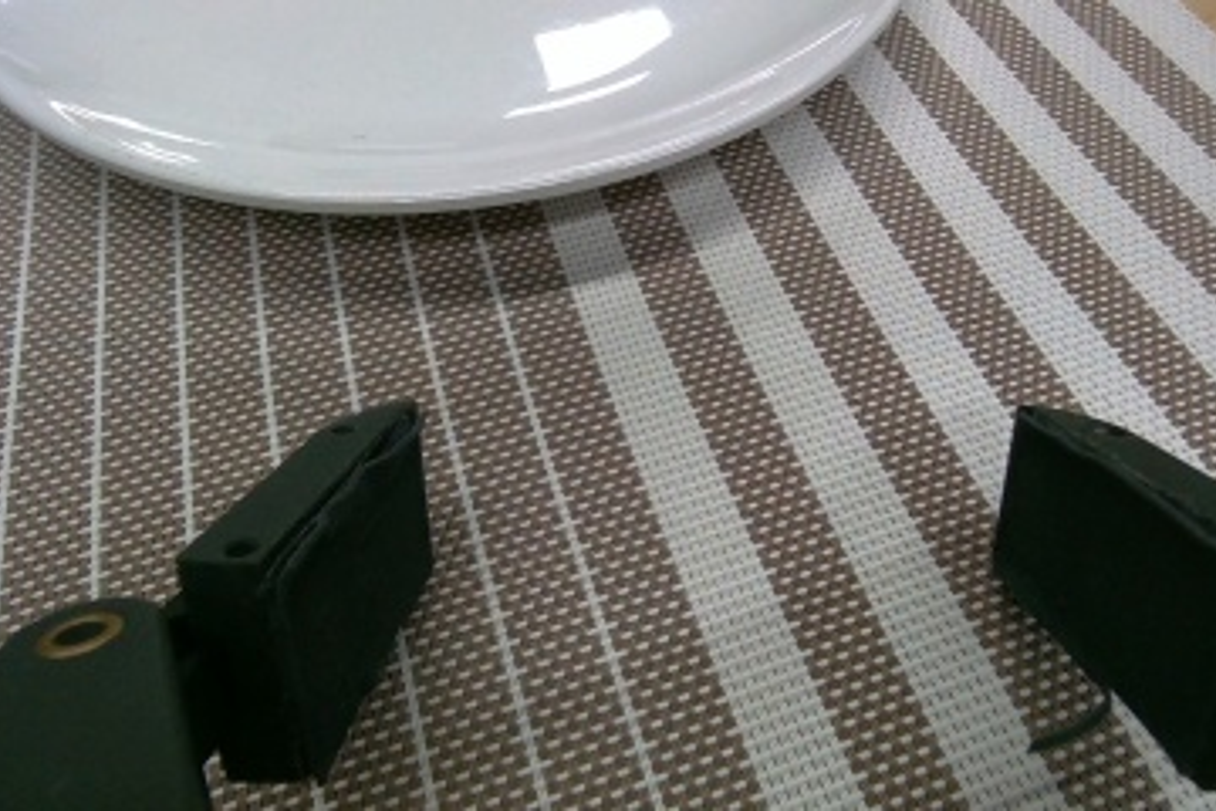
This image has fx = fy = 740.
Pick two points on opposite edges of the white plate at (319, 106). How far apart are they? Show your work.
Actual span ≈ 12.7 cm
Edge pixels: (8, 106), (788, 106)
Apparent span = 788 − 8 = 780 px
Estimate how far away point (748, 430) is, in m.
0.111
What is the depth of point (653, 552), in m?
0.102
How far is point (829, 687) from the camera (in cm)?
9.3
